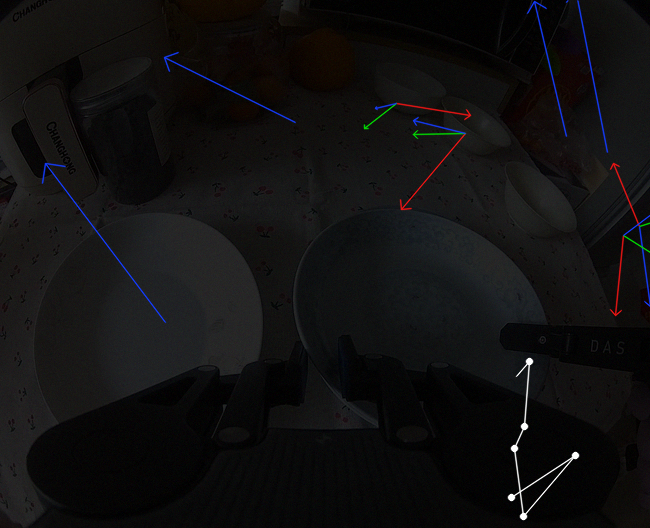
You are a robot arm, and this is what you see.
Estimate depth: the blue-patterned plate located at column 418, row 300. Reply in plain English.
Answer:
Looking through the camera, the blue-patterned plate located at column 418, row 300 is about 20.4cm away.
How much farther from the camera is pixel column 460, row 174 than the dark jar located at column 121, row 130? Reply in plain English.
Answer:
Depth-wise, pixel column 460, row 174 exceeds the dark jar located at column 121, row 130 by 15.4cm.
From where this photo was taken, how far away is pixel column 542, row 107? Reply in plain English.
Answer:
The estimated depth of pixel column 542, row 107 from the camera is 52.2cm.
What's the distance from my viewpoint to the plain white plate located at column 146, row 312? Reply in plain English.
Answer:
The plain white plate located at column 146, row 312 lies at roughly 18.6cm from the camera.
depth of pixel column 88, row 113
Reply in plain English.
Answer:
The picture puts pixel column 88, row 113 at a depth of 14.3cm.
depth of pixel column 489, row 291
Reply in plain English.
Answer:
The camera is separated from pixel column 489, row 291 by 20.4cm.
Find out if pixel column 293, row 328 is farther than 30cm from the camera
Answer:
Nope.
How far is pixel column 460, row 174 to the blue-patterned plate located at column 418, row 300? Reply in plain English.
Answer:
The distance from pixel column 460, row 174 to the blue-patterned plate located at column 418, row 300 is 21.0cm.
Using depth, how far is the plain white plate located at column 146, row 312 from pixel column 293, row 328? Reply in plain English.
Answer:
The estimated distance from pixel column 293, row 328 to the plain white plate located at column 146, row 312 is 10.6cm.
